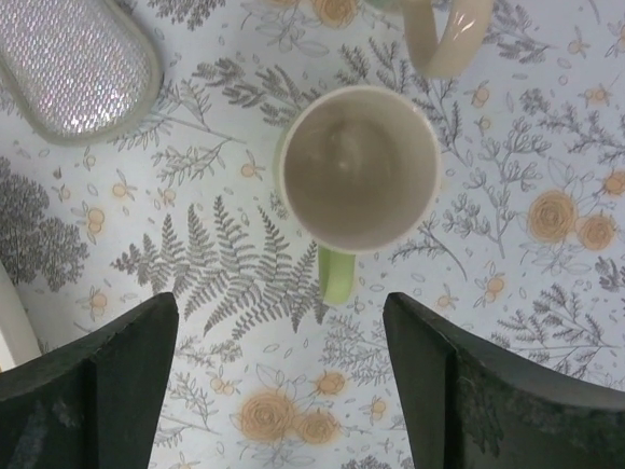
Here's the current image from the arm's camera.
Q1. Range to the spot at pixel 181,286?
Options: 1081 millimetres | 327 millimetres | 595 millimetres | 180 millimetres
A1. 327 millimetres

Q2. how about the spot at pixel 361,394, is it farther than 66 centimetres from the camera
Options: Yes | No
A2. No

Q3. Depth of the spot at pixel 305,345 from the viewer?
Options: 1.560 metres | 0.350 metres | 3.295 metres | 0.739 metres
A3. 0.350 metres

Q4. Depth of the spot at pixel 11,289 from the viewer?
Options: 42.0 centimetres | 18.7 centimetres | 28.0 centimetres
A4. 28.0 centimetres

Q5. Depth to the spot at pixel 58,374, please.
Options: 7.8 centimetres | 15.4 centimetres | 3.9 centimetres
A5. 7.8 centimetres

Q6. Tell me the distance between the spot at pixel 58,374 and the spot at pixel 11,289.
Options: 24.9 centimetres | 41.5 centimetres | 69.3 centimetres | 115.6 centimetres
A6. 24.9 centimetres

